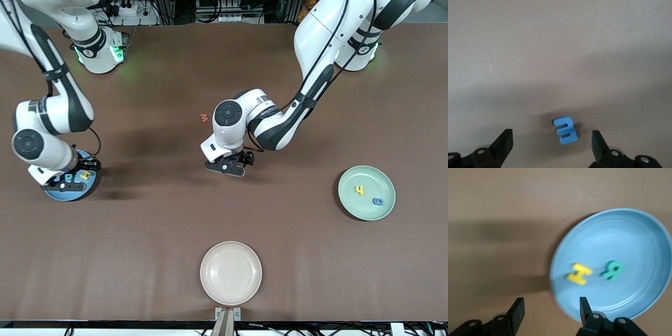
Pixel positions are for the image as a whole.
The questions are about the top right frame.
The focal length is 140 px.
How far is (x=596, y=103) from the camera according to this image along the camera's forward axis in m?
0.18

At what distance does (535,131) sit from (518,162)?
0.06 m

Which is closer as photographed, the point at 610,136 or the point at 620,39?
the point at 620,39

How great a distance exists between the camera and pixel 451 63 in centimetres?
17.7

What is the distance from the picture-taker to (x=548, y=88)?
7.00 inches

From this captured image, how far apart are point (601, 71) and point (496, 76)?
136mm

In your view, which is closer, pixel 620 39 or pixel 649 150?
pixel 620 39

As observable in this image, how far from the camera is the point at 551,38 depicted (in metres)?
0.17

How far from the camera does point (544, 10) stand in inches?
6.42

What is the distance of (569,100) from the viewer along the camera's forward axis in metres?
0.18

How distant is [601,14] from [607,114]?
125 mm

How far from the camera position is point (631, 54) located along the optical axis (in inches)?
6.59

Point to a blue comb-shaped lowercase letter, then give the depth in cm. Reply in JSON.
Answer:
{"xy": [566, 130], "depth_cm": 17.9}

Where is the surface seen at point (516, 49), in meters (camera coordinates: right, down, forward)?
(-0.057, -0.046, 0.171)

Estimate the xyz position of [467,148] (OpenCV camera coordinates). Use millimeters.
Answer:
(-136, 92, 196)

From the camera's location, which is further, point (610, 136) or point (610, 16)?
point (610, 136)

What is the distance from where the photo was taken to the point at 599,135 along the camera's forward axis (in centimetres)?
13.6

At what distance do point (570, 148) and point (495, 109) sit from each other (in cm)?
11.8
